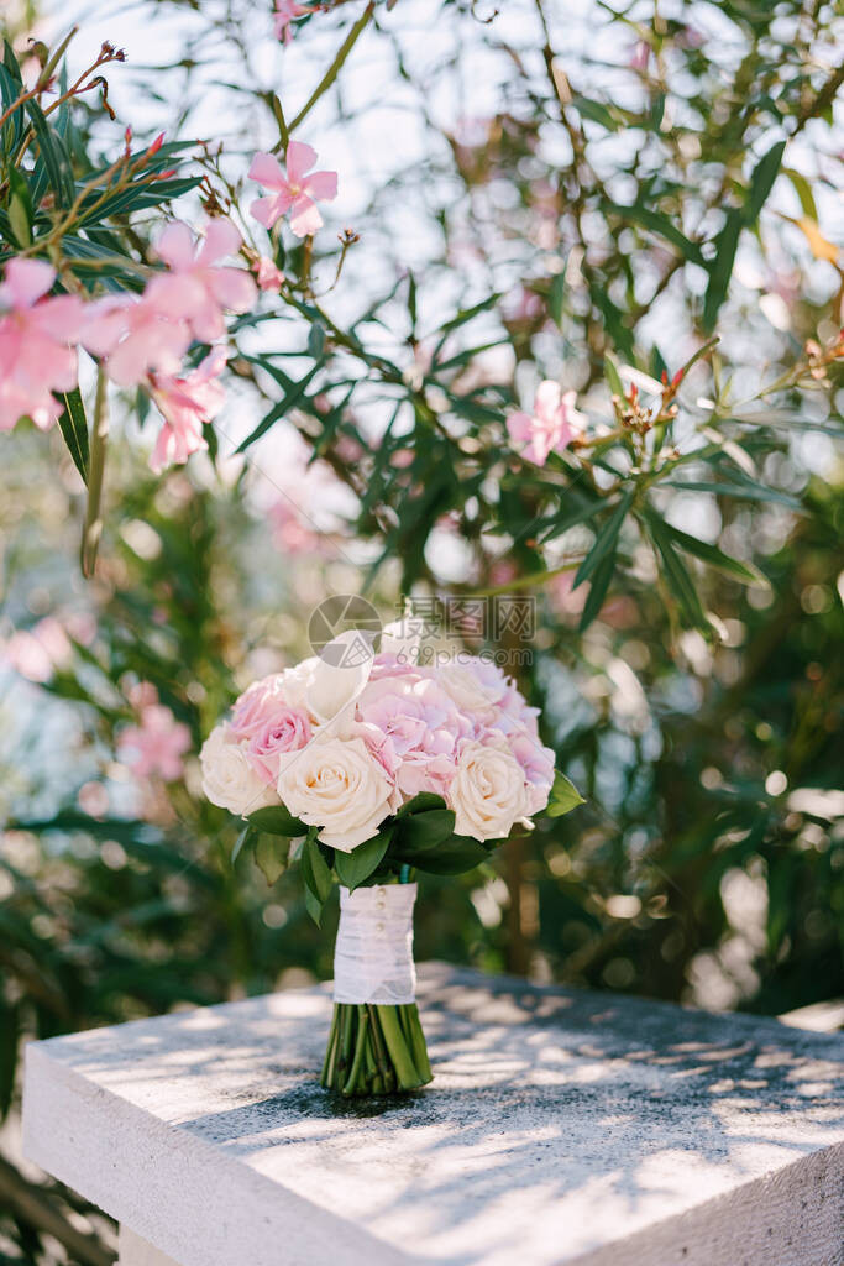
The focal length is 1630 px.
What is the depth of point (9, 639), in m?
1.719
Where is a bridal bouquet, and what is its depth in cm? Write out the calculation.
Pixel: (379, 811)
Edge pixels: (365, 1093), (387, 629)
Apparent span = sqrt((387 - 365)^2 + (1093 - 629)^2) = 465 px
True span: about 29.4 cm
Distance = focal length * true span / apparent span = 1630 * 29.4 / 465 = 103.1 cm
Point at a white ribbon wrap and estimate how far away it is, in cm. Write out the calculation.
Pixel: (376, 946)
Edge pixels: (371, 1002), (382, 885)
Apparent span = sqrt((382 - 371)^2 + (1002 - 885)^2) = 118 px
True span: about 7.7 cm
Distance = focal length * true span / apparent span = 1630 * 7.7 / 118 = 106.4 cm
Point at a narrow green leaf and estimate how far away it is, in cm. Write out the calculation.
Pixel: (722, 266)
Edge pixels: (706, 329), (737, 208)
Apparent span = sqrt((737 - 706)^2 + (329 - 208)^2) = 125 px
True span: about 9.7 cm
Distance = focal length * true span / apparent span = 1630 * 9.7 / 125 = 126.5 cm
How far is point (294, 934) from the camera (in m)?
1.735
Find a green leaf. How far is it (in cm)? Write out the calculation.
Pixel: (737, 490)
Edge pixels: (661, 481), (801, 503)
Apparent span = sqrt((801 - 661)^2 + (503 - 481)^2) = 142 px
True span: about 10.4 cm
Distance = focal length * true span / apparent span = 1630 * 10.4 / 142 = 119.4 cm
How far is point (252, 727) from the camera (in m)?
1.036
